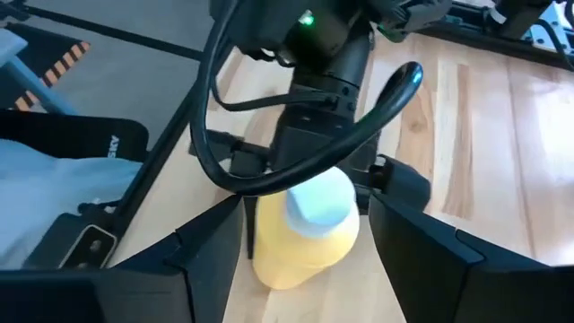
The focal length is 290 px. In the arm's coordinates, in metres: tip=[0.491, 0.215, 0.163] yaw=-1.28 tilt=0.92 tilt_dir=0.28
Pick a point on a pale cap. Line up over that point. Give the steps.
Pale cap: at (316, 199)
Where the gripper would land: (311, 219)
Offset right in the picture ≈ 0.001 m
Offset up in the picture ≈ 0.008 m
Picture right, in the arm's axes = (cos(yaw), sin(yaw)) = (cos(-1.28), sin(-1.28)) = (0.287, -0.958)
Picture up, in the arm's axes = (-sin(yaw), cos(yaw)) = (0.958, 0.287)
Move = offset right * picture right + offset up * picture up = 0.001 * (0.287, -0.958) + 0.008 * (0.958, 0.287) = (0.008, 0.001) m
New position = tip + move = (0.491, 0.215) + (0.008, 0.001) = (0.499, 0.216) m
Distance to move = sqrt(0.008^2 + 0.001^2) = 0.008 m
Lined up to begin with (within 0.02 m)? 0.008 < 0.02, so yes
